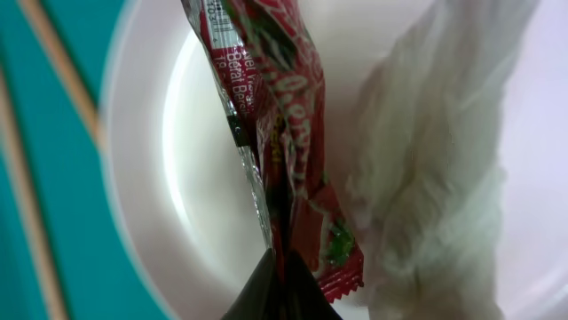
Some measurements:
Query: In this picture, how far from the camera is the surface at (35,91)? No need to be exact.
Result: 13cm
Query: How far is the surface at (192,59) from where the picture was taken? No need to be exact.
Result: 10cm
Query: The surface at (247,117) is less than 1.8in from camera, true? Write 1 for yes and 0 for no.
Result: 0
